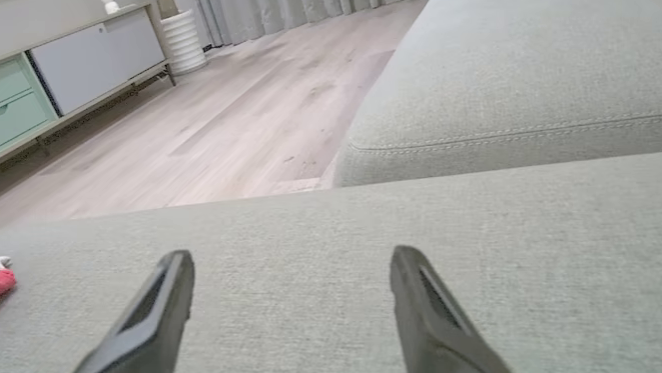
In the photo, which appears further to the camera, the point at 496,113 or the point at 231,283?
the point at 496,113

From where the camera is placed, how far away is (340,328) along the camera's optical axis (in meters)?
0.209

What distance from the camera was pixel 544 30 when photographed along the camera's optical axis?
0.584 m

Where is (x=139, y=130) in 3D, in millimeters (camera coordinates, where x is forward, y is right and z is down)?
(2262, -898, -263)

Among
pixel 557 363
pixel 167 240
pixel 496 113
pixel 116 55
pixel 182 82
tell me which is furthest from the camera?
pixel 182 82

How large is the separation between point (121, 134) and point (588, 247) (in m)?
2.364

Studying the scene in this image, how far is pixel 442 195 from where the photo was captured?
0.310 meters

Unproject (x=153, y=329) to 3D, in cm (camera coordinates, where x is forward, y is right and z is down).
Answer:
(7.7, -2.9, 2.3)

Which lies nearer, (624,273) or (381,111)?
(624,273)

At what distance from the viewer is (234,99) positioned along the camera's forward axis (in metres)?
2.290

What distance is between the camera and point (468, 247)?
244mm

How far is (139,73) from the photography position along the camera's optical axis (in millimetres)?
2697

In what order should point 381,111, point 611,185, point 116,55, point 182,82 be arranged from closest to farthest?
point 611,185
point 381,111
point 116,55
point 182,82

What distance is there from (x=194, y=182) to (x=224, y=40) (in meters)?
2.703

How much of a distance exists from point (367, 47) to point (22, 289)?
2259 mm

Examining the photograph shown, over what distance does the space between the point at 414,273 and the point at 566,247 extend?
0.160 meters

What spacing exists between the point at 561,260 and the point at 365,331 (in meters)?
0.090

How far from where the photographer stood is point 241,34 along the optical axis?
3.830 meters

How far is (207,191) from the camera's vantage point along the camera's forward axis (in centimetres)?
138.8

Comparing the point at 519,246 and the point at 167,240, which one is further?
the point at 167,240

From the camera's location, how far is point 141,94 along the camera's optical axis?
3052 mm

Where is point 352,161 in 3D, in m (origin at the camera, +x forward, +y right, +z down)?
(0.532, 0.022, -0.026)

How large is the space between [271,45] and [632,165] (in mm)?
3130
